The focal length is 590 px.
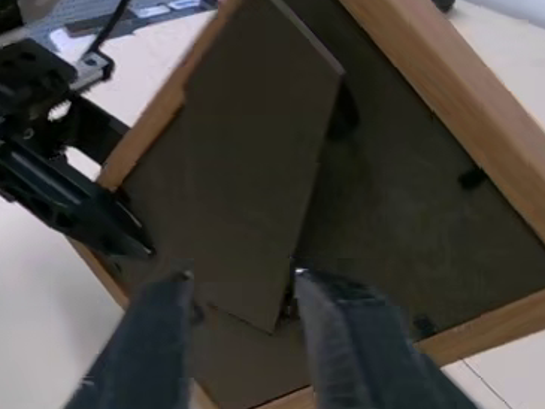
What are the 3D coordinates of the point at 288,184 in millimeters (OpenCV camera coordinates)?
(4, -5, 160)

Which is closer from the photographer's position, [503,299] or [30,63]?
[503,299]

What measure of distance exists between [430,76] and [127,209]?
0.115 meters

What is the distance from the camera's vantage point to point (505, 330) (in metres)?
0.152

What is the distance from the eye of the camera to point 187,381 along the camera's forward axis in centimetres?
6.6

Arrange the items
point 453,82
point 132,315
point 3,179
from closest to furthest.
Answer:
point 132,315
point 453,82
point 3,179

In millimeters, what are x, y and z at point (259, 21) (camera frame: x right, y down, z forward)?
(-4, -44, 143)

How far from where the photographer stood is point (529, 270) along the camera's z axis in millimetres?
143

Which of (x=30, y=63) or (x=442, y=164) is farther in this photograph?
(x=30, y=63)

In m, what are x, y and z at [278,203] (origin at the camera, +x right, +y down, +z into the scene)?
(0.001, 0.000, 0.165)

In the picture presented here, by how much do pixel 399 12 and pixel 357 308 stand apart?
3.12 inches

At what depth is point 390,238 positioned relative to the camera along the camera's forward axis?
0.158 m

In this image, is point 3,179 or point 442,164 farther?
point 3,179

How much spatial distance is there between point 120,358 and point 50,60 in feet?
0.598

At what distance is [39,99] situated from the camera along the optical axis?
20.6 centimetres

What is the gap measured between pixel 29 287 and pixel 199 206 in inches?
9.35

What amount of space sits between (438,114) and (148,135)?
9.4 centimetres

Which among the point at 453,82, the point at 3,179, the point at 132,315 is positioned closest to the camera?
the point at 132,315

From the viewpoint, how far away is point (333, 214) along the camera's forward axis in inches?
6.44

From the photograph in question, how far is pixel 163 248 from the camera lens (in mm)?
207

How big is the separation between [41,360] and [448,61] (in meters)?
0.285

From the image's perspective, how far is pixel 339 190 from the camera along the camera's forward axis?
15.9 cm

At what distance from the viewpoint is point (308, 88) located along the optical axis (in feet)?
0.472
